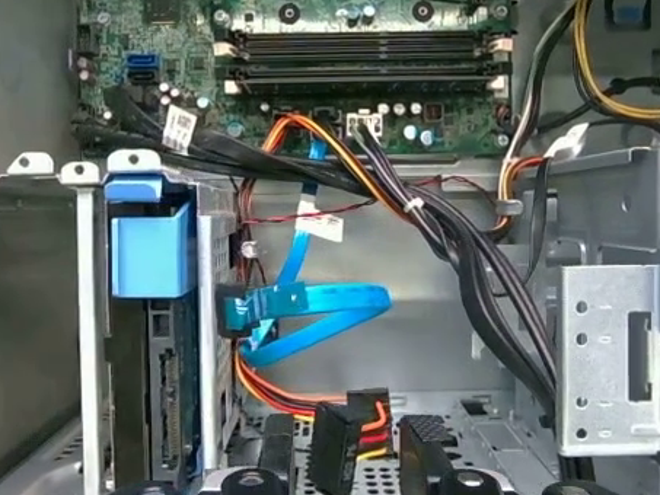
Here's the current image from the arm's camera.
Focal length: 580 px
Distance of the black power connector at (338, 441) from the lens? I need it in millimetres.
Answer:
Roughly 166 millimetres.
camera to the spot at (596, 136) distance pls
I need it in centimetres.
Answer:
Around 32 centimetres.
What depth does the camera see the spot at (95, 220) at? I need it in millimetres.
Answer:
Close to 189 millimetres.
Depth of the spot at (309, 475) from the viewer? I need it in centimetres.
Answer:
It's about 17 centimetres away.
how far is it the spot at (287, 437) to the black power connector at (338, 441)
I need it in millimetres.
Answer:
Roughly 26 millimetres.
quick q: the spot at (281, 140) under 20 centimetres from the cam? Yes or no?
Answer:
no
